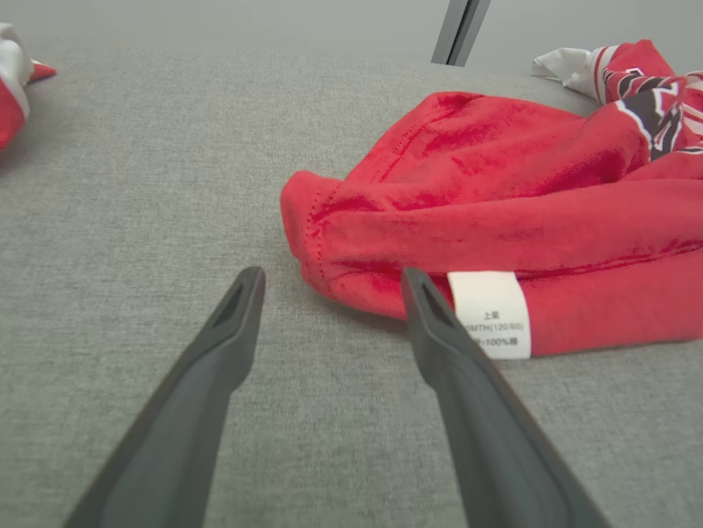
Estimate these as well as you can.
The spot at column 599, row 128 sits 163 millimetres from the camera.
Along the camera's viewing axis, the spot at column 175, row 382 is 66 millimetres out.
The photo places the spot at column 385, row 492 at a depth of 112 millimetres.
The camera depth at the spot at column 20, row 498 is 97 millimetres.
Measured from the camera, the closer of the spot at column 512, row 97 and the spot at column 700, row 345 is the spot at column 700, row 345.
